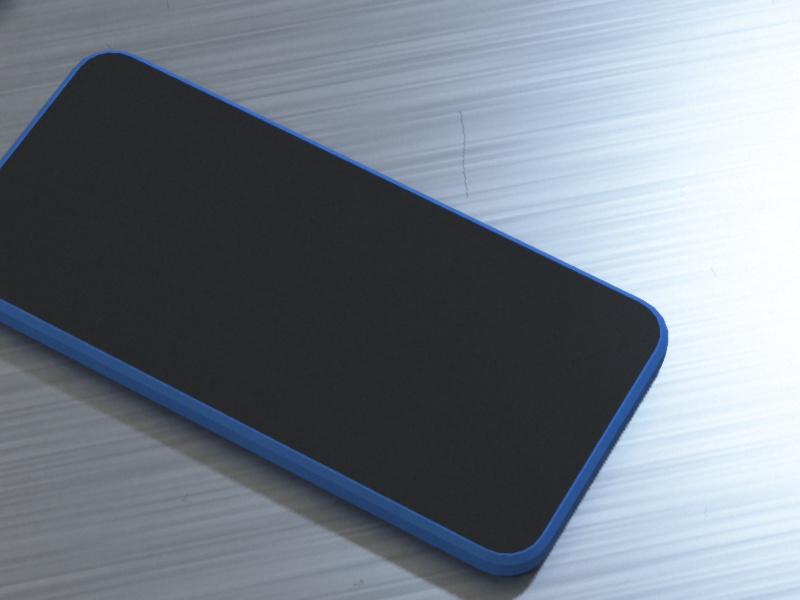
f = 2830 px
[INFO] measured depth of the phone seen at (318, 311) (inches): 24.4
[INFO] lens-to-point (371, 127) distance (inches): 25.8
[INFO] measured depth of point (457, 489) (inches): 23.5
